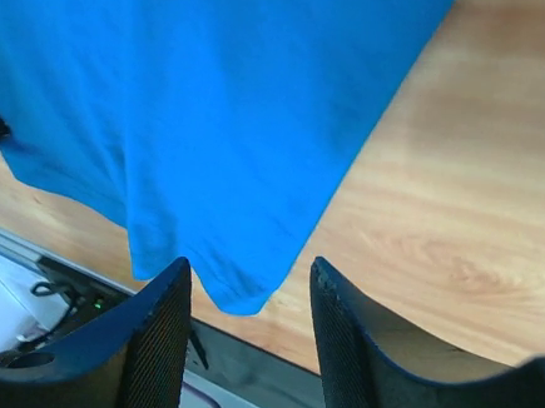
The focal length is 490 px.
Taking depth into account, what's the distance between pixel (321, 398) and pixel (51, 322)? In metres, please. Leave out the unit.
=> 0.495
pixel (345, 28) vs pixel (128, 399), which is further away
=> pixel (345, 28)
Which has the larger distance to the camera, pixel (26, 235) or pixel (389, 96)?
=> pixel (26, 235)
